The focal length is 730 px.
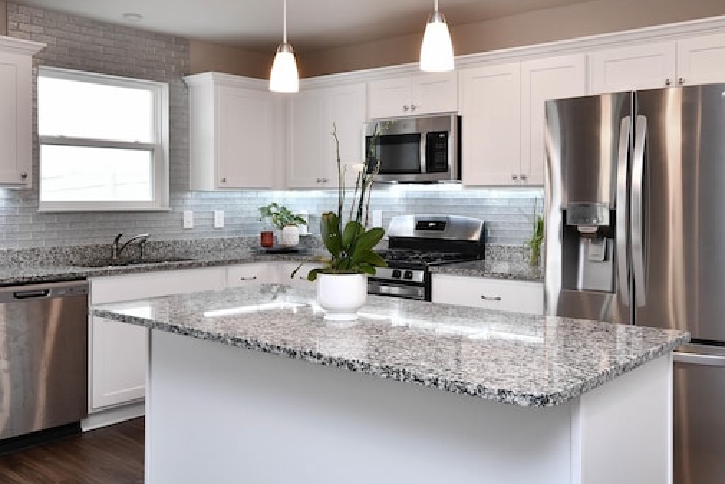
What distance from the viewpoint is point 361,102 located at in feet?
16.3

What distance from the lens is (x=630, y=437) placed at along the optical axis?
1.91 metres

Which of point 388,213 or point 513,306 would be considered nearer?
point 513,306

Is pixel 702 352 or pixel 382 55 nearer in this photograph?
pixel 702 352

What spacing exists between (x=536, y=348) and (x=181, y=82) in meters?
4.01

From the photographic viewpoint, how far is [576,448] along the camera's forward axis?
5.54 feet

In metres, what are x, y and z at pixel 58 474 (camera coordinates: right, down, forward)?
(-1.45, 1.11, 3.54)

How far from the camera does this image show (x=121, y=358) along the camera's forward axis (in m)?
4.28

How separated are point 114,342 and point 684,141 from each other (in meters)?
3.20

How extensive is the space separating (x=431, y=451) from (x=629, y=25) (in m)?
3.10

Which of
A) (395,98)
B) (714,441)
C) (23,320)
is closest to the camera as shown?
(714,441)

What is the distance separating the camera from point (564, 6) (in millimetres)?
4347

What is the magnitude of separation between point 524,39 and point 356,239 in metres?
2.68

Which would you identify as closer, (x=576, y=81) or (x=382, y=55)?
(x=576, y=81)

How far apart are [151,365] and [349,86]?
2776 mm

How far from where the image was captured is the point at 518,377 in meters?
1.60

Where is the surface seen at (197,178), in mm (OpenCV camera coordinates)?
(-1170, -449, 5194)

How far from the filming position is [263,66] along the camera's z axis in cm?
579

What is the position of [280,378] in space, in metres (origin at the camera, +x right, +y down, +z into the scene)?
(-0.26, 0.44, 2.34)

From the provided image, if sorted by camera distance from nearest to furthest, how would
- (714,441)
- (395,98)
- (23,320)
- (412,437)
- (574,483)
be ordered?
(574,483) → (412,437) → (714,441) → (23,320) → (395,98)

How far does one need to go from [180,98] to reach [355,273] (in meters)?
3.29

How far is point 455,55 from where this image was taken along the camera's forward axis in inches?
189

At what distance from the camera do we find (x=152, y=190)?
510 centimetres
